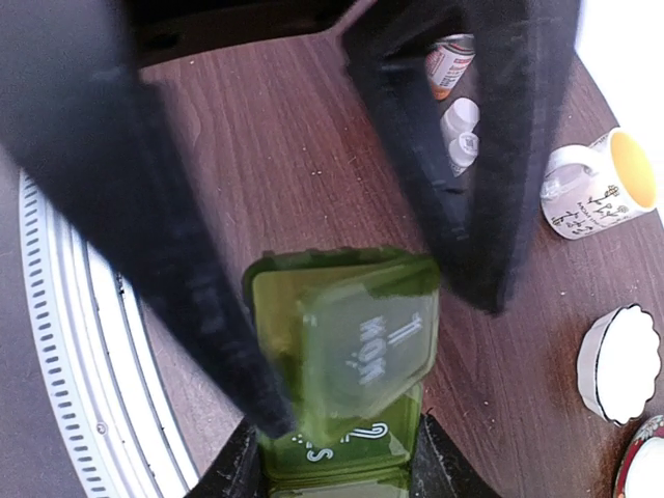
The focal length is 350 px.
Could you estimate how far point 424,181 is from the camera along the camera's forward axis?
76 millimetres

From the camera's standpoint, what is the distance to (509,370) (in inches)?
12.14

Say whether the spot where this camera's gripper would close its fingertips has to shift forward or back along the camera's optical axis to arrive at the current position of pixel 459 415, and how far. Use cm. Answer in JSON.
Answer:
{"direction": "forward", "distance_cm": 20.0}

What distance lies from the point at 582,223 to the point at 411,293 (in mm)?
336

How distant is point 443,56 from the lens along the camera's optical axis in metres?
0.29

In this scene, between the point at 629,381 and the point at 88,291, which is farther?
the point at 629,381

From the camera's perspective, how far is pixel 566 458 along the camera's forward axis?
294 millimetres

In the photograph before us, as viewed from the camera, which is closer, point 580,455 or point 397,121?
point 397,121

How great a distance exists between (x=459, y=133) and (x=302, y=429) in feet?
0.99

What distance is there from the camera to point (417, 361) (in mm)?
76

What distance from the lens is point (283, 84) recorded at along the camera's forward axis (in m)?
0.34

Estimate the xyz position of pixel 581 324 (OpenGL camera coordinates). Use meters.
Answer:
(0.282, -0.089, -0.332)

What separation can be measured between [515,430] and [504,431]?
1.4cm

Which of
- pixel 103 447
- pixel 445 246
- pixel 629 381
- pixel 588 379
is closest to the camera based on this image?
pixel 445 246

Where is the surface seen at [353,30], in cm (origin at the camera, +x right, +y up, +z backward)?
(0.4, 5.7, -8.1)

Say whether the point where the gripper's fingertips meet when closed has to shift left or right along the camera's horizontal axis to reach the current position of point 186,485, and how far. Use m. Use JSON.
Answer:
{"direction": "left", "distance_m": 0.135}

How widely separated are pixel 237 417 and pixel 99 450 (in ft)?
0.48

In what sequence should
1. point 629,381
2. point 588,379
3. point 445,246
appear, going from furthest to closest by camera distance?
point 629,381 → point 588,379 → point 445,246

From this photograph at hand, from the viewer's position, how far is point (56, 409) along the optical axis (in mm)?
236

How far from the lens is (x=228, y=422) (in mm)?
264

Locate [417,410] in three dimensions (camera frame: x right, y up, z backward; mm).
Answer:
(20, -40, -79)

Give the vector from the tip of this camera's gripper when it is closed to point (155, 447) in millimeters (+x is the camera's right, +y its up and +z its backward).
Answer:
(-162, -123, -155)

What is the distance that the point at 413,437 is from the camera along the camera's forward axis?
3.11 inches

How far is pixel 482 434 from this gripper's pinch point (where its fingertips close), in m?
0.28

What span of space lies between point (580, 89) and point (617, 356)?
39.6 cm

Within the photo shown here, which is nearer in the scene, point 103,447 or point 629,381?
point 103,447

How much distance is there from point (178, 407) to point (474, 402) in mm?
270
